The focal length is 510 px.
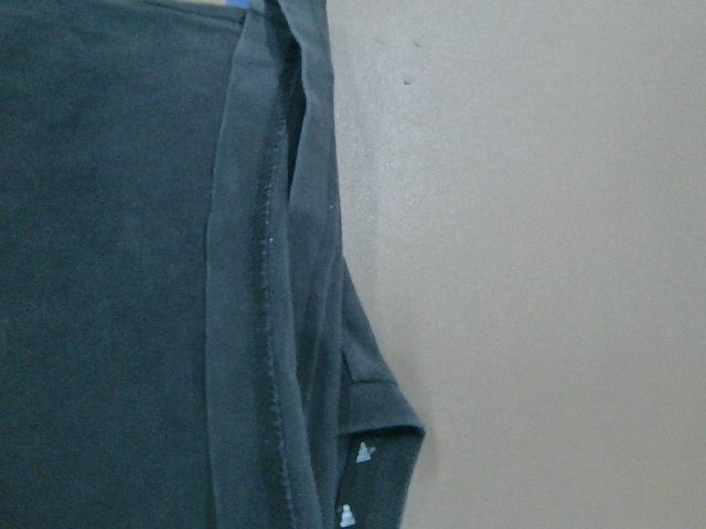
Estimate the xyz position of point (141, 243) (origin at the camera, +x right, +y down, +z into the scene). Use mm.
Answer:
(-70, -7, 169)

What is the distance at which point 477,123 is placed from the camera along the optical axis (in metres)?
0.229

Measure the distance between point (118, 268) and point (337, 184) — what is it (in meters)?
0.082

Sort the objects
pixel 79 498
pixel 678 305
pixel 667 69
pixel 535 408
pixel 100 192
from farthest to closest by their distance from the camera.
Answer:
pixel 667 69
pixel 678 305
pixel 535 408
pixel 100 192
pixel 79 498

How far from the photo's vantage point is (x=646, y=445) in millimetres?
215

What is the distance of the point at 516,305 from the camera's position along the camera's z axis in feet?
0.699

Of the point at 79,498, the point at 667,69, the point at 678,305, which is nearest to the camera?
the point at 79,498

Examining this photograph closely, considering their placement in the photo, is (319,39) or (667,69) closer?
(319,39)

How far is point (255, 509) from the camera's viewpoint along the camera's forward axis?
0.517 feet

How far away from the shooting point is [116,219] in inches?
6.64

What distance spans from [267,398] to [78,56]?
0.136 m

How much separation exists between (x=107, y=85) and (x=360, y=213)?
101 millimetres

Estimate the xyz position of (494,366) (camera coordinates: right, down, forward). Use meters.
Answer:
(0.056, 0.041, 0.204)

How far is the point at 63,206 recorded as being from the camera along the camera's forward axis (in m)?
0.166

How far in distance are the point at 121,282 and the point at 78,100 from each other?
0.216 feet

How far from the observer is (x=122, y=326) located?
162 mm

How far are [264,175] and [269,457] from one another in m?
0.094

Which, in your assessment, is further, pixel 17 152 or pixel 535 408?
pixel 535 408

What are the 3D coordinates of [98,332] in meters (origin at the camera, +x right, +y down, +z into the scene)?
(-0.080, 0.022, 0.160)

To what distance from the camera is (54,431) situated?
150 mm

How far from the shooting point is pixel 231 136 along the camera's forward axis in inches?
7.22

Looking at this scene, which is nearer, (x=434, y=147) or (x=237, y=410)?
(x=237, y=410)

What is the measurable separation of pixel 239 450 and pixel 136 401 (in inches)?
1.39
